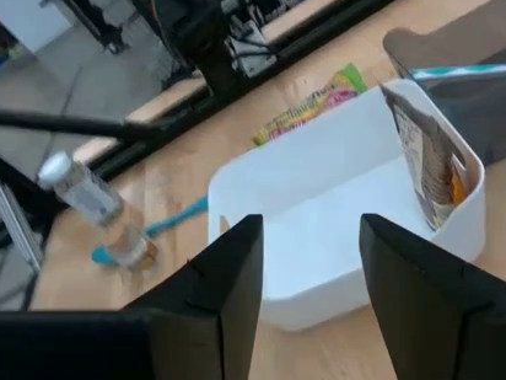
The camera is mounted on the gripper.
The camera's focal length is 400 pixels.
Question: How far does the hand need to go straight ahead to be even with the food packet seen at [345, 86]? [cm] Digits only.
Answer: 35.1

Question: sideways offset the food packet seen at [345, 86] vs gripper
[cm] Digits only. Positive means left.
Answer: -7.2

